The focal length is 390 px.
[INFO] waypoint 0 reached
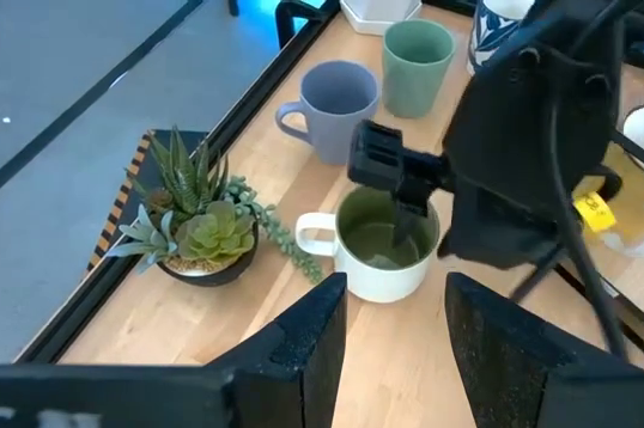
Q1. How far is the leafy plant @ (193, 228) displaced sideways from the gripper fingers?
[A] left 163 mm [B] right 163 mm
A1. [A]

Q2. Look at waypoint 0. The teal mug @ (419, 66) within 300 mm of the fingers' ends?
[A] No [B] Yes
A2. [A]

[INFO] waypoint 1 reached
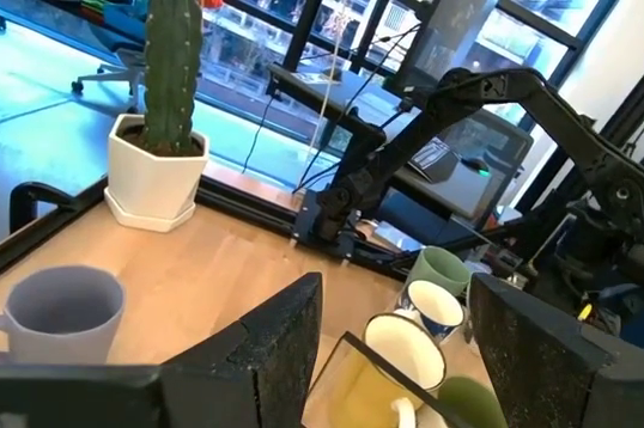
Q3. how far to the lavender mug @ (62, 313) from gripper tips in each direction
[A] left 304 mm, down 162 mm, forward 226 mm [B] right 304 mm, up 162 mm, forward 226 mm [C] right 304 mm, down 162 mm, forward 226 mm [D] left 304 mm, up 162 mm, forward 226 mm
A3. [A]

